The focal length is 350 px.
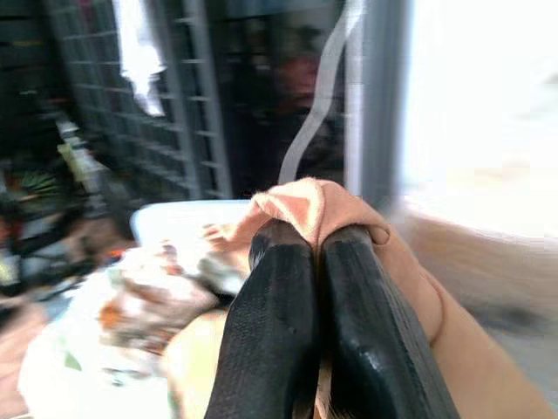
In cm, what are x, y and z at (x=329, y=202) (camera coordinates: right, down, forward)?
(1.2, -0.1, 8.7)

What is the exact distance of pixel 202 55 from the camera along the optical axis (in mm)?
1224

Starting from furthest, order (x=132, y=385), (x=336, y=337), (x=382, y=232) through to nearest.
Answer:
1. (x=132, y=385)
2. (x=382, y=232)
3. (x=336, y=337)

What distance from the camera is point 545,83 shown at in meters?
0.61

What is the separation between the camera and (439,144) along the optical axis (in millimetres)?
822

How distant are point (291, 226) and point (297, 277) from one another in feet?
0.07

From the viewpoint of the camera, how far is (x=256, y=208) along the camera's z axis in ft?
0.34

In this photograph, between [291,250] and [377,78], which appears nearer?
[291,250]

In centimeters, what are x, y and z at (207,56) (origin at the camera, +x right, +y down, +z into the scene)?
(-24.7, -51.8, 121.3)

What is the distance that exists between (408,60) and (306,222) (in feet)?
2.72

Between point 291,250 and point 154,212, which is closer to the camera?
point 291,250

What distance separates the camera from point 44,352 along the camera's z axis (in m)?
0.39

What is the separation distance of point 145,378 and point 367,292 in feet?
1.08

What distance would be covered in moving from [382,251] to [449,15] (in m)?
0.80

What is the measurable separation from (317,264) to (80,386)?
37.3cm

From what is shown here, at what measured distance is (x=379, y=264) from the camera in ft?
0.23

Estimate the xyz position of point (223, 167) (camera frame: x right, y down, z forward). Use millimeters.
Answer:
(-210, -150, 1345)

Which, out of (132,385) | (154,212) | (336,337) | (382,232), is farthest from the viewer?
(154,212)

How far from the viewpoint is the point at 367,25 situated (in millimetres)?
787

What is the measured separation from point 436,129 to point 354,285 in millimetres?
856

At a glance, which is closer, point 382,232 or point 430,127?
point 382,232

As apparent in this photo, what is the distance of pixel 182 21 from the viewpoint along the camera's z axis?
48.25 inches

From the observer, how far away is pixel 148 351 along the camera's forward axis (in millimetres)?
343
